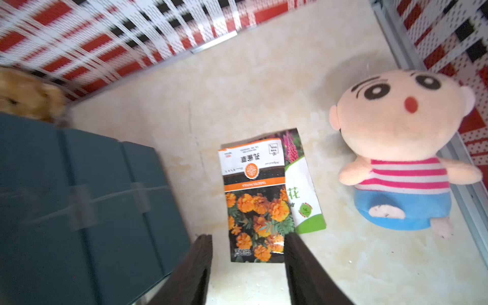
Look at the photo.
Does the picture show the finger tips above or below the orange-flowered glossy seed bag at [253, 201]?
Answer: below
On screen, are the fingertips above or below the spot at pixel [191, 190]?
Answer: below
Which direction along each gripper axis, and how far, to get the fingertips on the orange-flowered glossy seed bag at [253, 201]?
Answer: 1.2 cm to the right, 10.4 cm down, 15.1 cm forward
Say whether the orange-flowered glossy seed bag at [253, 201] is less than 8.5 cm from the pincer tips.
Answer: no
